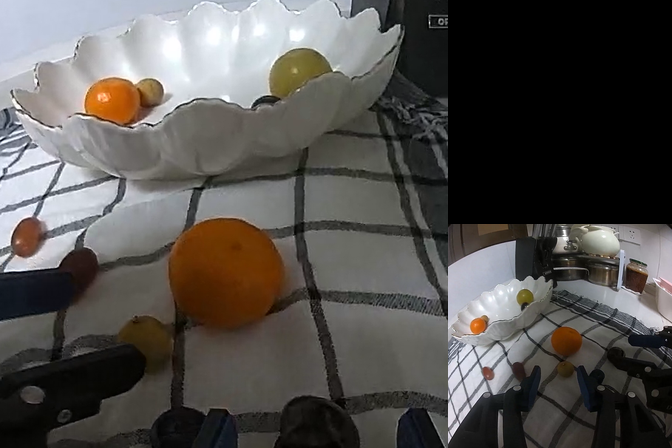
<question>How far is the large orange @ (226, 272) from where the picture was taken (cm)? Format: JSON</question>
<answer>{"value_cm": 16.8}</answer>
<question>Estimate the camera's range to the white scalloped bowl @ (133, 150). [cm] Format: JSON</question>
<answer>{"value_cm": 23.2}</answer>
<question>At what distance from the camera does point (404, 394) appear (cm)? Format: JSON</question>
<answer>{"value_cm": 14.4}</answer>
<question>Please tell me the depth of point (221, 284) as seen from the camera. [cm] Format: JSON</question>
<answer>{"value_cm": 16.8}</answer>
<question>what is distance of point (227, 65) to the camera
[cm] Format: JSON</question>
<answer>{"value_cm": 41.3}</answer>
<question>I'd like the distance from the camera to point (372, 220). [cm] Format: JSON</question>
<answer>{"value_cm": 22.5}</answer>
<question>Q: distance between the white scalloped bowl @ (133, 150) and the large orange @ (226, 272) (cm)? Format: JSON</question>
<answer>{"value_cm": 9.8}</answer>
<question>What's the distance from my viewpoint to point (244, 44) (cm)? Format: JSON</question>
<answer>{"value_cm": 41.2}</answer>
